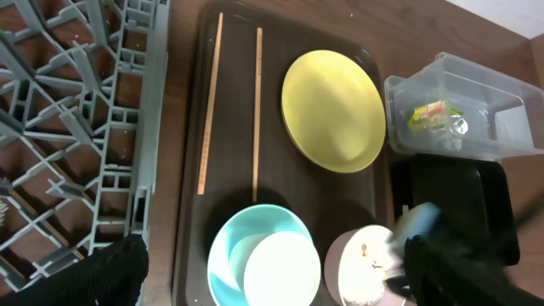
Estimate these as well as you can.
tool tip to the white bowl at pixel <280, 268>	16.7cm
